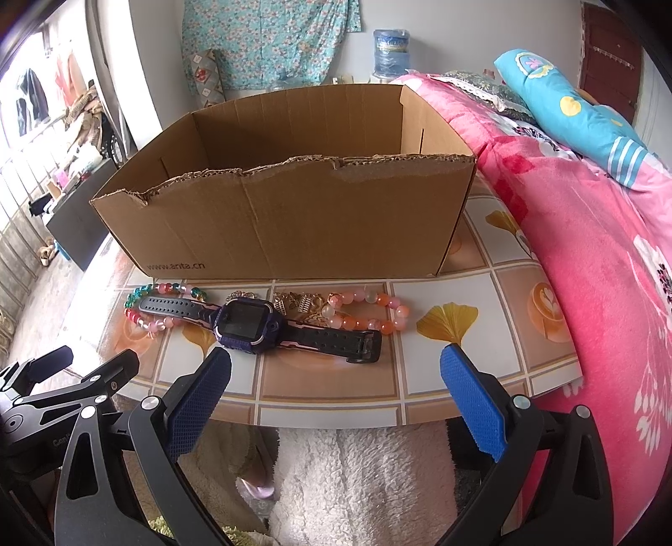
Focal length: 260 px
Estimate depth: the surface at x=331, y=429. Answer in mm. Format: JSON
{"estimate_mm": 135}
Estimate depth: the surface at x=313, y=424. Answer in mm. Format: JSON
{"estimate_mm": 136}
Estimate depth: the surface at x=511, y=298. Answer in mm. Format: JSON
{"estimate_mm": 164}
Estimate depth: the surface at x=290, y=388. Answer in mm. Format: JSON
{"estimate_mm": 151}
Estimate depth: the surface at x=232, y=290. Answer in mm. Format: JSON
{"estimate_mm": 203}
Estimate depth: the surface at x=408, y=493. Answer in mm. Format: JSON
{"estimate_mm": 114}
